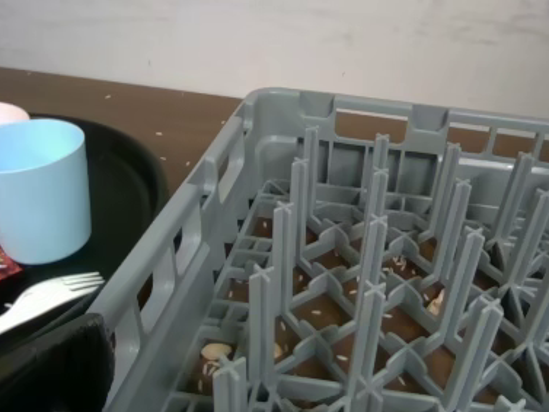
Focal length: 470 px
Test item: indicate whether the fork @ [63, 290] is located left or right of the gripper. Hmm, left.
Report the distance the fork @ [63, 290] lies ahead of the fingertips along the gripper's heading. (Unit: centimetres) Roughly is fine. Roughly 17 cm ahead of the tips.
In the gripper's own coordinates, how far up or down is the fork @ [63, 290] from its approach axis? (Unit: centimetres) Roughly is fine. Move 13 cm down.
